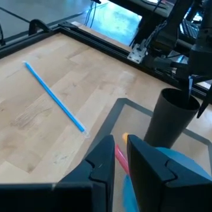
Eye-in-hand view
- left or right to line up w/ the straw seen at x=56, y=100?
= left
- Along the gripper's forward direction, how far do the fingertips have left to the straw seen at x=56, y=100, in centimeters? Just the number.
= 33.1
